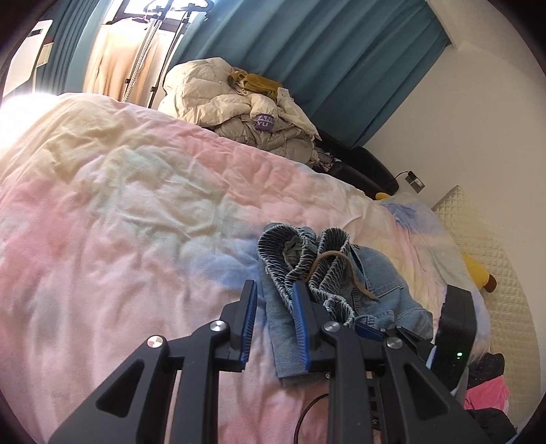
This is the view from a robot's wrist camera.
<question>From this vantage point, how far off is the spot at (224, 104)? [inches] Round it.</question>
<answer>31 in.</answer>
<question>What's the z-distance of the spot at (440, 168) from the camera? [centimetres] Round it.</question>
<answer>Depth: 110 cm.</answer>
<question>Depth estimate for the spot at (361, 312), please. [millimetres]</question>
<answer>Looks like 278 mm.</answer>
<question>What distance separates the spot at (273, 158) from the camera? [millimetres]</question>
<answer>525 mm, roughly.</answer>
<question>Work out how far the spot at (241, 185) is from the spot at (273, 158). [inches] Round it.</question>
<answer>About 7 in.</answer>
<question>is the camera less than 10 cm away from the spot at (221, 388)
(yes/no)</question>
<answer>No</answer>
